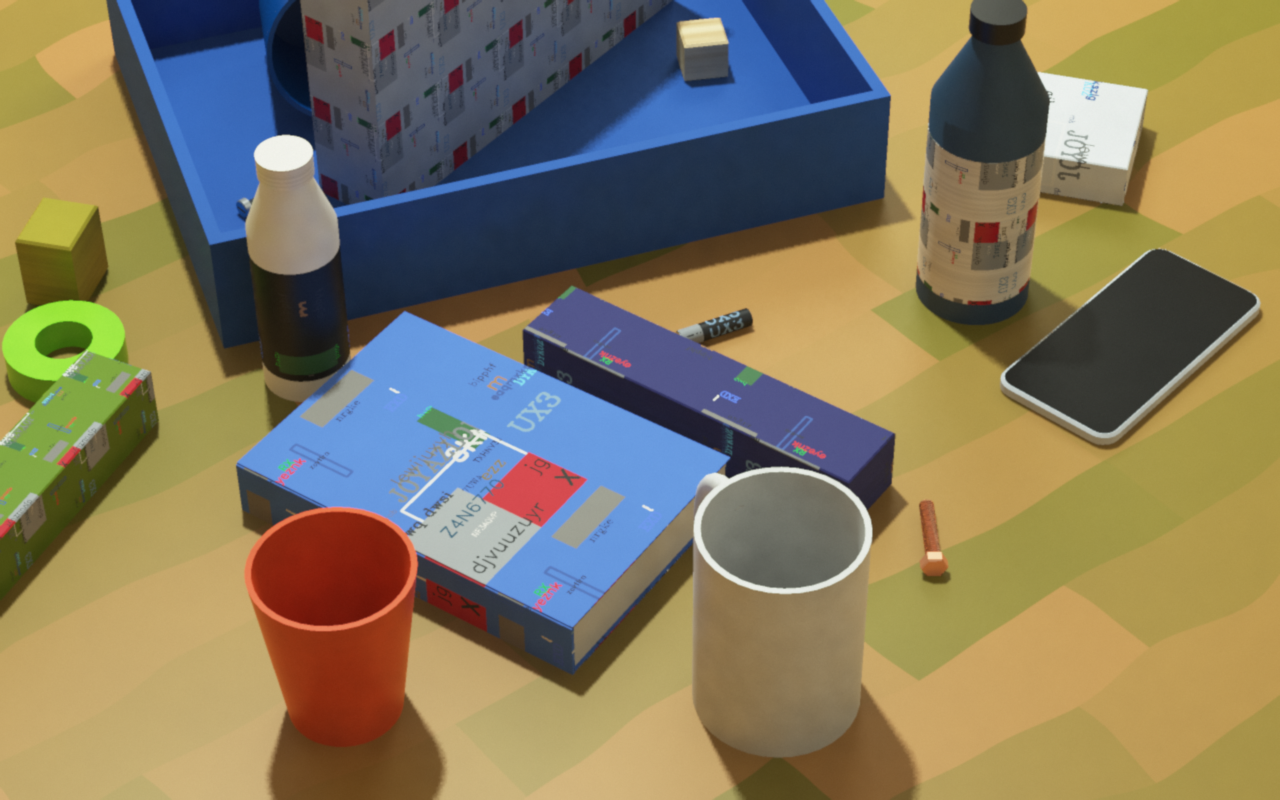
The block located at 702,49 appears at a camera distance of 1.75 meters.
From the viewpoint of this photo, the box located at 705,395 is 1.50 meters away.
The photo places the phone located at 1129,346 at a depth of 1.58 meters.
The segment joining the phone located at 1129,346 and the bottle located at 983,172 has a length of 0.14 meters.
